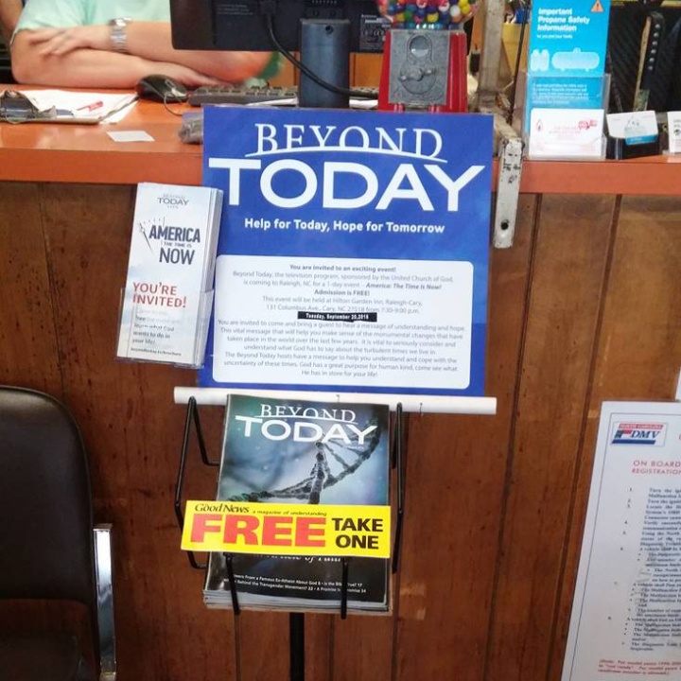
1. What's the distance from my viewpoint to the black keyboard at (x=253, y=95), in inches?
about 71.9 in
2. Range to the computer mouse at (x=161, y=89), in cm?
about 195.5 cm
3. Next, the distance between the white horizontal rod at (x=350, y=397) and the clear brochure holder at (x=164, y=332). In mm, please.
about 258 mm
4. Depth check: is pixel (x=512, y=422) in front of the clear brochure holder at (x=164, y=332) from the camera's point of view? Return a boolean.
false
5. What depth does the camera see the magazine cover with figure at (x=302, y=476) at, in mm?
about 1468 mm
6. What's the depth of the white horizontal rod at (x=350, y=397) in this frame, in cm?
about 153.4 cm
